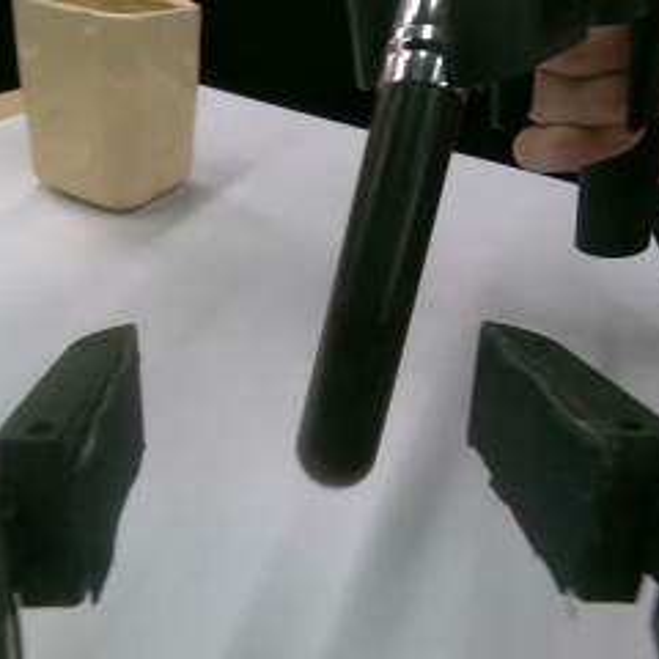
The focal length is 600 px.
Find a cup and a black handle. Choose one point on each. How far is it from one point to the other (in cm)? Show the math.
Cup: pixel (105, 50), depth ≈ 29.4 cm
Black handle: pixel (418, 108), depth ≈ 10.4 cm
Gap across the image ≈ 14.2 cm
Depth gap = 29.4 − 10.4 = 19.0 cm
Distance = √(gap across the image² + depth gap²) = √(14.2² + 19.0²) = 23.7 cm
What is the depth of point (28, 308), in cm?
27.3
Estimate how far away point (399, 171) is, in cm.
10.6
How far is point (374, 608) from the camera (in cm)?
17.7
